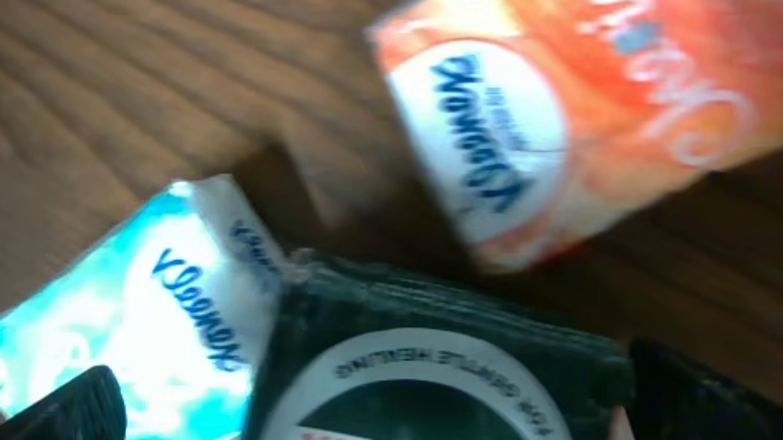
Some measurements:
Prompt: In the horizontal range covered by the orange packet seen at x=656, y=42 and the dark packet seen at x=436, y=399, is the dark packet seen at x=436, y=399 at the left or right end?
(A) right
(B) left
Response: B

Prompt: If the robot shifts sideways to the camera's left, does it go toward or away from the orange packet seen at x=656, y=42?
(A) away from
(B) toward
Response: A

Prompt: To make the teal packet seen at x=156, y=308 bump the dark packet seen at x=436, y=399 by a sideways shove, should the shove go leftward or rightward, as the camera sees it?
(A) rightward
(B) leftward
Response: A

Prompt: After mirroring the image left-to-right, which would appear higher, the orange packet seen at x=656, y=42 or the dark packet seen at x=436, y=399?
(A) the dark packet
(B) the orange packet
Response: B

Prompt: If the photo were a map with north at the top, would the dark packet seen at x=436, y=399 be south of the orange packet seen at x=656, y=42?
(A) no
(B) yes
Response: B

